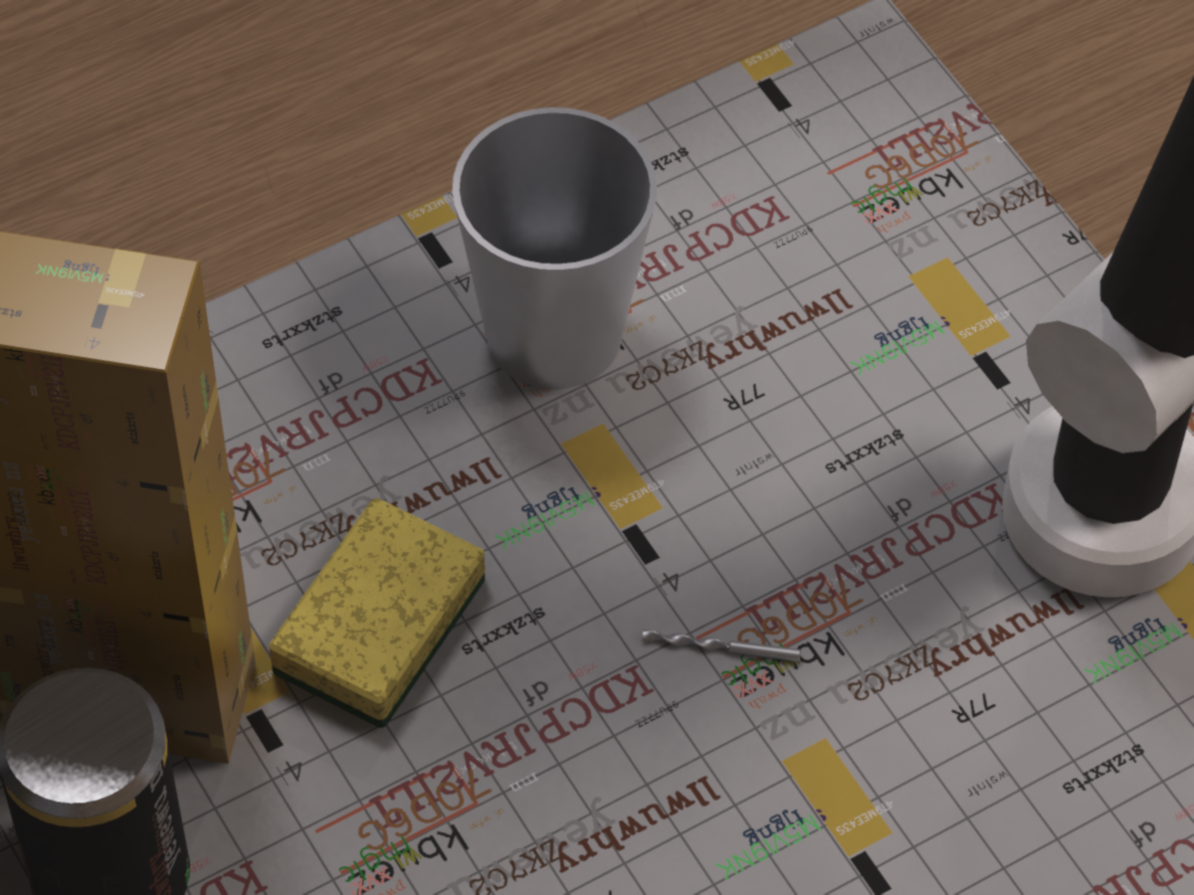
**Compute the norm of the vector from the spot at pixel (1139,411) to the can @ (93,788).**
I get 0.4 metres.

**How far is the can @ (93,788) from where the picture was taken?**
The camera is 1.4 metres from the can @ (93,788).

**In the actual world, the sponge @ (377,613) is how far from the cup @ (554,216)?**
My estimate is 0.2 metres.

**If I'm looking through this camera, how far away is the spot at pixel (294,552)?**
About 1.6 metres from the camera.

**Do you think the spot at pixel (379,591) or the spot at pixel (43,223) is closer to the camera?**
Pretty sure it's the spot at pixel (379,591).

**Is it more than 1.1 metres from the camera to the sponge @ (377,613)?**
Yes.

